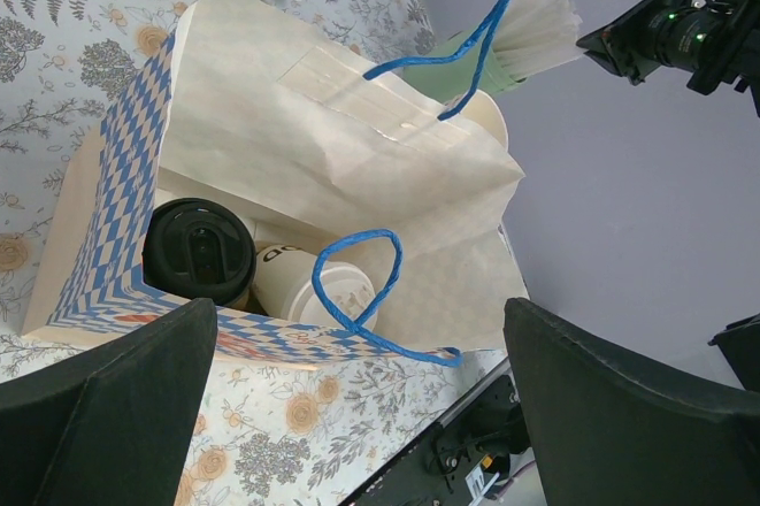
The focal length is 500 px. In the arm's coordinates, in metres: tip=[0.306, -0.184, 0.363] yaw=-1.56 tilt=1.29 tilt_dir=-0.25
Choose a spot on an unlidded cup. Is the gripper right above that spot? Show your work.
Unlidded cup: pixel (283, 290)
Spot straight below the gripper: (78, 360)
Offset right in the picture ≈ 0.122 m
Offset up in the picture ≈ 0.059 m
Picture right, in the arm's axes = (cos(yaw), sin(yaw)) = (cos(-1.56), sin(-1.56)) = (0.011, -1.000)
Picture up, in the arm's axes = (-sin(yaw), cos(yaw)) = (1.000, 0.011)
Move = offset right × picture right + offset up × picture up = 0.122 × (0.011, -1.000) + 0.059 × (1.000, 0.011) = (0.060, -0.121) m
Target = tip + move = (0.306, -0.184) + (0.060, -0.121) = (0.366, -0.305) m
Length of the move = √(0.060² + (-0.121)²) = 0.135 m
Lined up (within 0.02 m)? 0.135 ≥ 0.02, so no
